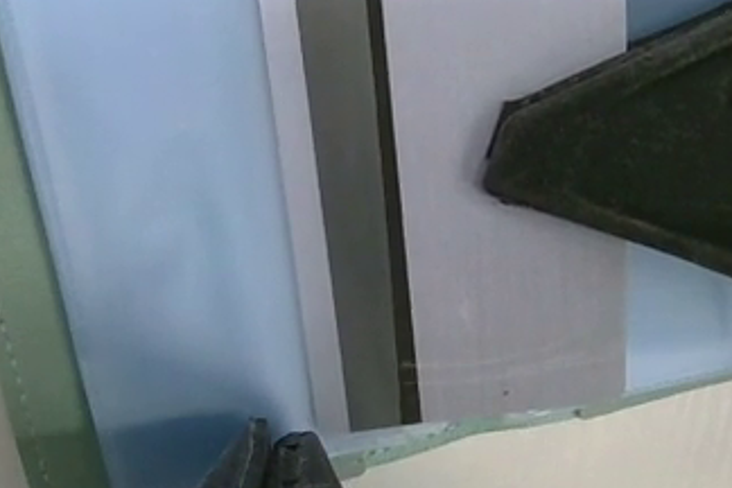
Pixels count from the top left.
Input: Which side of the image centre is crowded by the card holder at (154, 238), left or right?
Output: Left
Input: Which way should the camera turn, left or right, for the card holder at (154, 238) to leave the frame before whatever is at the centre of the current view does?
Output: Right
